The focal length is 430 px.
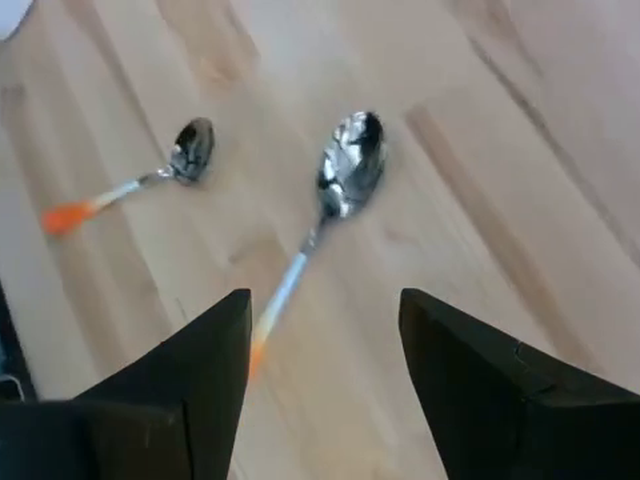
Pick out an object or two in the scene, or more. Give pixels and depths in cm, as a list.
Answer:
- orange-handled spoon (330,200): 21.6 cm

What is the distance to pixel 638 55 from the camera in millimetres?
177

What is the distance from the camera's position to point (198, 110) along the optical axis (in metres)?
0.26

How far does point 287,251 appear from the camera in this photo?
9.18 inches

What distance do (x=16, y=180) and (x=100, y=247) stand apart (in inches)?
4.36

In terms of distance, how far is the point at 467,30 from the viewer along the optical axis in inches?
7.96

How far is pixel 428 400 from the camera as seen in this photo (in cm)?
9.4

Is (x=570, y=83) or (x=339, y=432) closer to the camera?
(x=570, y=83)

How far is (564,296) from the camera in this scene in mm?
184

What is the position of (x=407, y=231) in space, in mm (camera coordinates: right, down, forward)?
(41, -4, 210)

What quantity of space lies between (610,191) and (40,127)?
0.36 metres

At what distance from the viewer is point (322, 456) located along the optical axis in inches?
8.73

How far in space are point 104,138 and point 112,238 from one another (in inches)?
2.77

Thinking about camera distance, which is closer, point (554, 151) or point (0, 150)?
point (554, 151)

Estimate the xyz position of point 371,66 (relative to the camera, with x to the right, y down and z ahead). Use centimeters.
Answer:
(2.6, -8.8, 21.9)

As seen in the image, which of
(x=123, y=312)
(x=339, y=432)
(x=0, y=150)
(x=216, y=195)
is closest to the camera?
(x=339, y=432)

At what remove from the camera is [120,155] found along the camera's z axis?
0.28m

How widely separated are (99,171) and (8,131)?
11.6 centimetres
